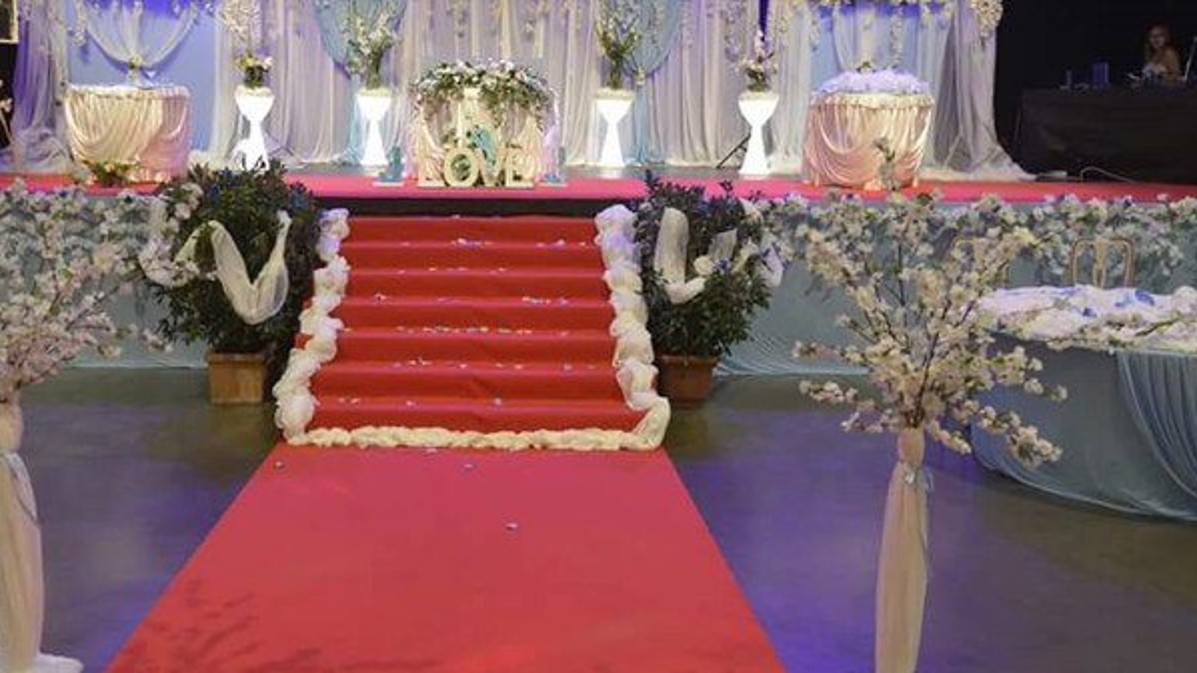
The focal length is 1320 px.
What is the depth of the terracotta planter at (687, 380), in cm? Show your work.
Opposite edges: (657, 379), (714, 379)
Actual size ≈ 30.2 cm
Size in pixels = 714 − 657 = 57 px
Depth = focal length × actual size / size in pixels = 1320 × 30.2 / 57 = 699.4 cm
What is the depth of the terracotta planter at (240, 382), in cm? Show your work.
Opposite edges: (206, 378), (267, 378)
Actual size ≈ 31.6 cm
Size in pixels = 267 − 206 = 61 px
Depth = focal length × actual size / size in pixels = 1320 × 31.6 / 61 = 683.8 cm
